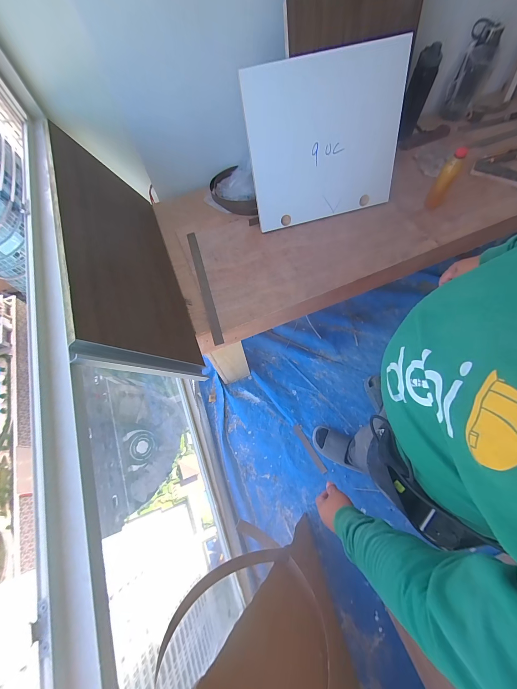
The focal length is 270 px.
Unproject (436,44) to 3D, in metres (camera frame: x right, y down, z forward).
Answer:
(0.585, -0.987, 0.888)

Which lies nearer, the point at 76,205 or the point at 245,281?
the point at 76,205

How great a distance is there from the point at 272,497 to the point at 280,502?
1.40 inches

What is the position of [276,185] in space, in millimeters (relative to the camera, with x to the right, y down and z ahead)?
(55, -497, 840)

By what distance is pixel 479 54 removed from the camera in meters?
0.934

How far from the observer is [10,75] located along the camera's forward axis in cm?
65.6

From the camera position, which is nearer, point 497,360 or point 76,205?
point 497,360

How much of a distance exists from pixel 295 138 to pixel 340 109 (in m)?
0.135

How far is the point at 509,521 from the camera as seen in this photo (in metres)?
0.159

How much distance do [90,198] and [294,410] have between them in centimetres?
112.0

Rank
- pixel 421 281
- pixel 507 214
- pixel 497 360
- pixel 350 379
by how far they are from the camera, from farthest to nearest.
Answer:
pixel 421 281, pixel 350 379, pixel 507 214, pixel 497 360

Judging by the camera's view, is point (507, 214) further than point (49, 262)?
Yes

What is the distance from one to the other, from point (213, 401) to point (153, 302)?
0.768m

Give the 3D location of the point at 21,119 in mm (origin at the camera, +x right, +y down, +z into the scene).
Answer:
(-664, -631, 754)

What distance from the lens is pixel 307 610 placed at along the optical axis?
571mm

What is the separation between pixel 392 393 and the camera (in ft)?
1.129

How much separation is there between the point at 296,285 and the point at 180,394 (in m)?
0.799

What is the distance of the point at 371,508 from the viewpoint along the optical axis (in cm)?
113.3

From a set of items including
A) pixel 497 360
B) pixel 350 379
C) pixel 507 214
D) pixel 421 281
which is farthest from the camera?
pixel 421 281

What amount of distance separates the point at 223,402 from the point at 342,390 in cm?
59.5

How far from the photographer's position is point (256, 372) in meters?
1.381

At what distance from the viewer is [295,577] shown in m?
0.630

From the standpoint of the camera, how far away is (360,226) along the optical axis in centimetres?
93.8
